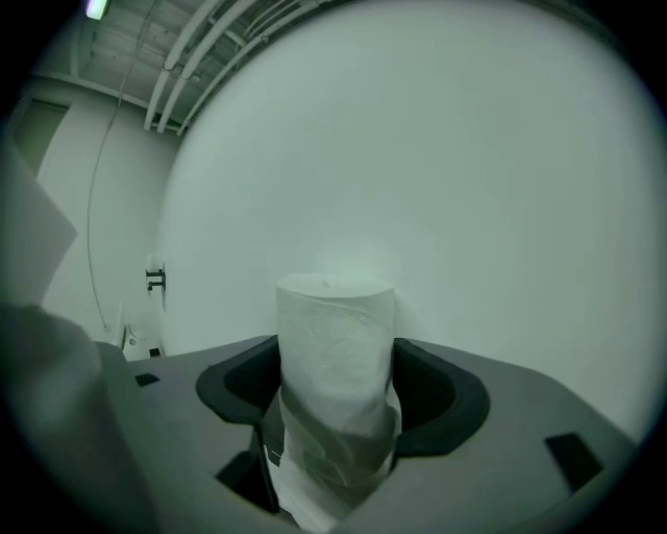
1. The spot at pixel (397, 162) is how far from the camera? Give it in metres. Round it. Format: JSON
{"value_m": 0.13}
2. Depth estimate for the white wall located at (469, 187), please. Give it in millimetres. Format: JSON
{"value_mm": 107}
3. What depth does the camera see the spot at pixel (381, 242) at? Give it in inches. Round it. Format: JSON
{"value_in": 5}
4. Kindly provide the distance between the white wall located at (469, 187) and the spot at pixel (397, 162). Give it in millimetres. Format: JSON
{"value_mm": 71}
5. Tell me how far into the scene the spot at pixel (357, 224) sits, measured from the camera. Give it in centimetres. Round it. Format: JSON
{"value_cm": 13}
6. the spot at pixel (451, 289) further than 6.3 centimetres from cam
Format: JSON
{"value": true}
